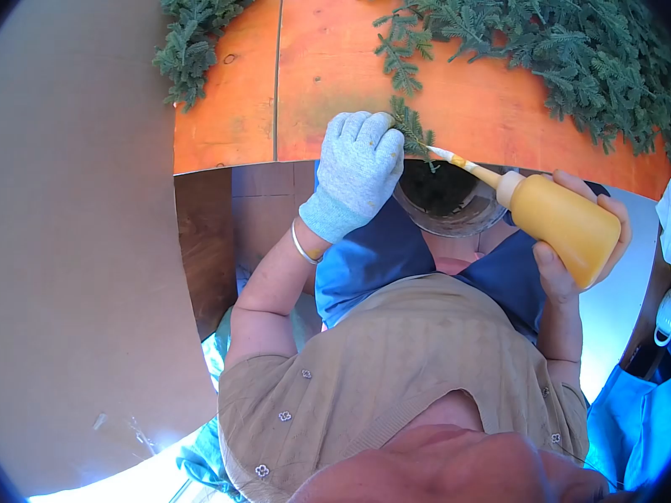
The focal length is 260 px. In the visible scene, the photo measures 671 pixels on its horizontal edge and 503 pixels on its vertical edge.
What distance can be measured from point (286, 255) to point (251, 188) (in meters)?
0.650

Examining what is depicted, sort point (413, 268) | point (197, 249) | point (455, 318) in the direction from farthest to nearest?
1. point (197, 249)
2. point (413, 268)
3. point (455, 318)

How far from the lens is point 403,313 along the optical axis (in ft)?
0.984

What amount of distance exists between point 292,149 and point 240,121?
9.1cm

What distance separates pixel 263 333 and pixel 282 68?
1.119 feet

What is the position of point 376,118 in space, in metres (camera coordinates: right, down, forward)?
(0.038, -0.122, 0.215)

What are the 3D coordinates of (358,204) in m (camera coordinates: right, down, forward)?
(0.022, -0.045, 0.245)

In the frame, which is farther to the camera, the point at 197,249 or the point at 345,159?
the point at 197,249

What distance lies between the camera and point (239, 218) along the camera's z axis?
0.899 m

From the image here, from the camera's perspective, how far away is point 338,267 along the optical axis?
0.447 meters

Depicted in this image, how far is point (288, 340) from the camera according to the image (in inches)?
12.72

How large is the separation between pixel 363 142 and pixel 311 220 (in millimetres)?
101

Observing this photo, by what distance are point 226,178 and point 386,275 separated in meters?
0.570

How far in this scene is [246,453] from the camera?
0.515ft

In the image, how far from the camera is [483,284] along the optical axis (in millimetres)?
387

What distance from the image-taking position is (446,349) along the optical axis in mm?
239

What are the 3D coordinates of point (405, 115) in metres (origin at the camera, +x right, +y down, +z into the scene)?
(0.075, -0.144, 0.241)

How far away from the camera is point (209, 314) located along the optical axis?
68.5cm

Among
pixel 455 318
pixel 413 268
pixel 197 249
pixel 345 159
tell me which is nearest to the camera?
pixel 345 159

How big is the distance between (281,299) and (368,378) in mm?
162

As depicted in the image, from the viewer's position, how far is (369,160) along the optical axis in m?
0.219
